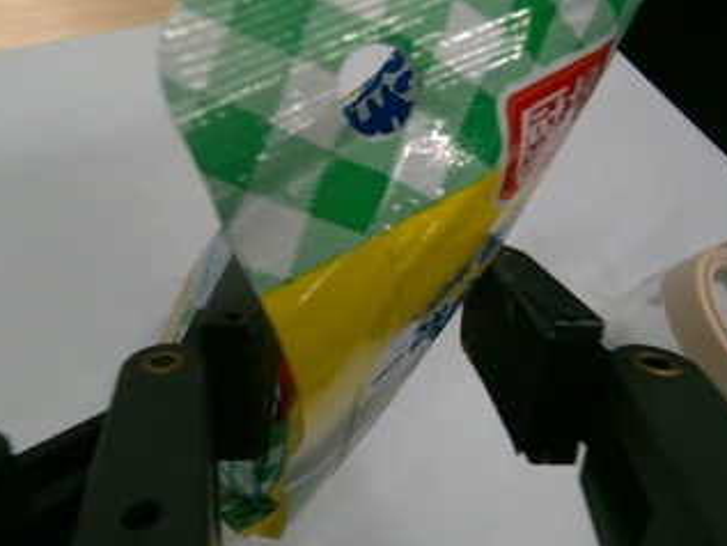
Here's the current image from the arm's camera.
Say which is nearer to the lens: the refill pouch at <379, 228> or the spot at pixel <590, 120>. Tell me briefly. The refill pouch at <379, 228>, I think.
What's the camera's distance to the spot at pixel <37, 398>? (in cm) Tell me briefly. Roughly 17.6 centimeters.
Which of the spot at pixel <677, 443> and the spot at pixel <147, 184> is at the front, depth-wise? Tell me briefly. Looks like the spot at pixel <677, 443>.
From the camera, how far is the spot at pixel <131, 308>? (in cm) Tell me briefly. I'd estimate 20.6 centimeters.
I'd like the distance from the camera to the spot at pixel <716, 310>. (in cm) Tell me briefly. Its depth is about 21.5 centimeters.
So how far away from us is the spot at pixel <507, 485> in this picture? (in cm) Tell me briefly. 24.4 centimeters or so.
Could you tell me how far apart the refill pouch at <379, 228> and the spot at pixel <147, 184> really are? (in cm) Tell me briefly. I get 20.5 centimeters.
How distant is the spot at pixel <716, 310> from the spot at pixel <131, 308>? (in cm) Tell me briefly. Estimated: 24.4 centimeters.
